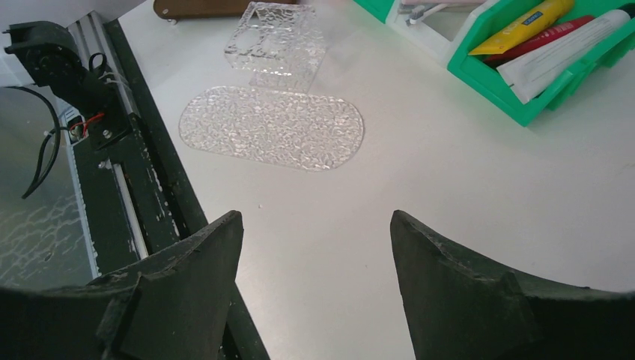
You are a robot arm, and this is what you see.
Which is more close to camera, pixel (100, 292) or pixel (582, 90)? Pixel (100, 292).
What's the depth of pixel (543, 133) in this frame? About 0.370 m.
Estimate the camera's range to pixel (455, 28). Close to 0.445 m.
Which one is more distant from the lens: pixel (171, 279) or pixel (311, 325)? Farther: pixel (311, 325)
